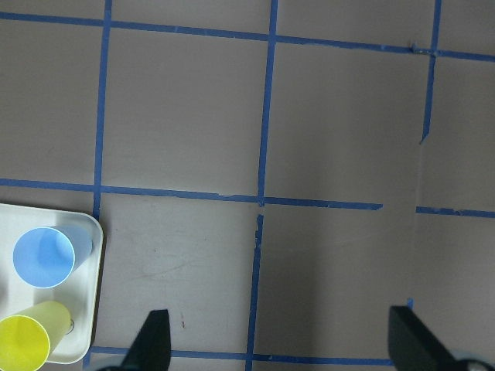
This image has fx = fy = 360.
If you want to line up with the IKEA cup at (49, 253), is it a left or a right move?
left
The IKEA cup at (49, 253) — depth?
about 46.9 centimetres
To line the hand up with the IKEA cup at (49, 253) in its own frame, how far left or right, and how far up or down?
left: 27.6 centimetres / down: 6.2 centimetres
